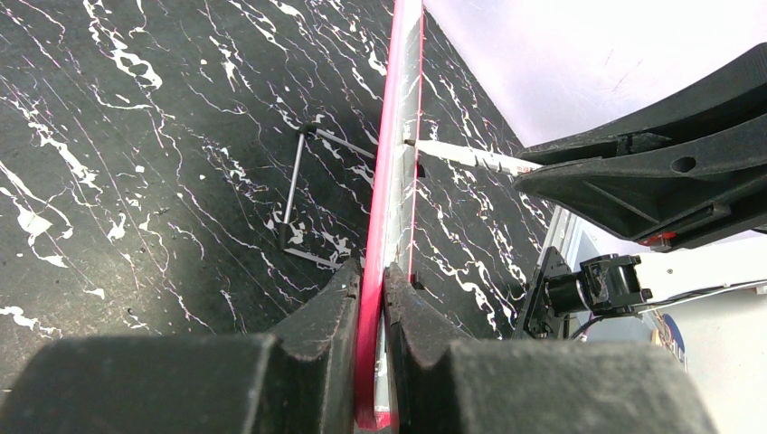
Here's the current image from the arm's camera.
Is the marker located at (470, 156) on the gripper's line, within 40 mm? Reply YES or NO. NO
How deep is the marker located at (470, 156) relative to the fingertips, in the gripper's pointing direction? Approximately 89 mm
